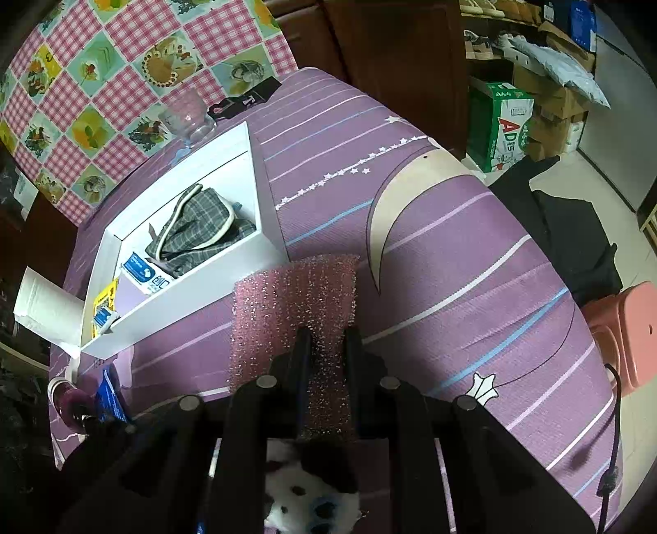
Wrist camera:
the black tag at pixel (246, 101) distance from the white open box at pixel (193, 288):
36.7cm
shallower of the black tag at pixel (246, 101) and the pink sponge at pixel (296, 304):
The pink sponge
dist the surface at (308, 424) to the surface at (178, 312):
13.6cm
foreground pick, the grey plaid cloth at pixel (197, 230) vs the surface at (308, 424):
The surface at (308, 424)
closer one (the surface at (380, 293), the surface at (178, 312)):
The surface at (380, 293)
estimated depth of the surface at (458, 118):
63.8cm
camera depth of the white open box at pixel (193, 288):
15.6cm
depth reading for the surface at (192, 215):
15.3cm
